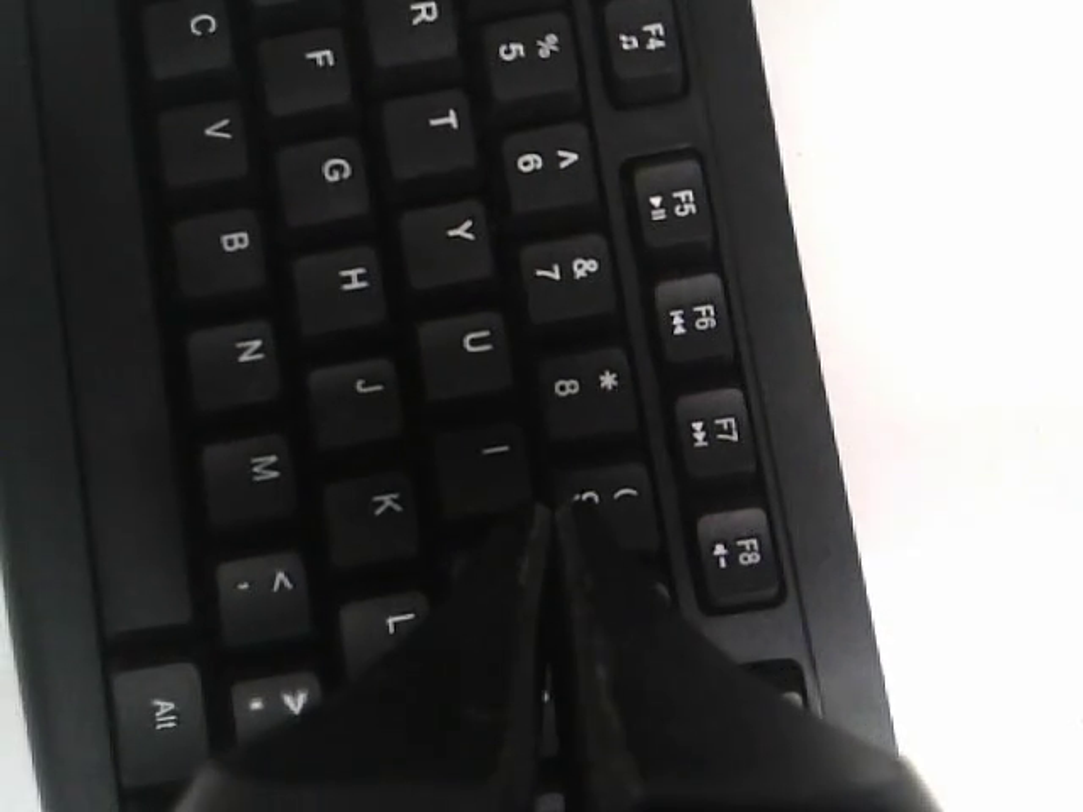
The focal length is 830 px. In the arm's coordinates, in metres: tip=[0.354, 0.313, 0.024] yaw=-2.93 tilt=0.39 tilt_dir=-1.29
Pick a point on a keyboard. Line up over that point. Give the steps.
Keyboard: at (396, 274)
Where the gripper would land: (550, 586)
Gap right in the picture ~ -0.027 m
Gap up in the picture ~ 0.051 m
Picture right, in the arm's axes = (cos(yaw), sin(yaw)) = (cos(-2.93), sin(-2.93)) = (-0.978, -0.210)
Picture up, in the arm's axes = (-sin(yaw), cos(yaw)) = (0.210, -0.978)
Move = gap right * picture right + gap up * picture up = -0.027 * (-0.978, -0.210) + 0.051 * (0.210, -0.978) = (0.037, -0.044) m
Goal = tip + move = (0.354, 0.313) + (0.037, -0.044) = (0.391, 0.269) m
Distance to move = sqrt(0.037**2 + (-0.044)**2) = 0.057 m
Lined up already (within 0.02 m)? 0.057 >= 0.02, so no
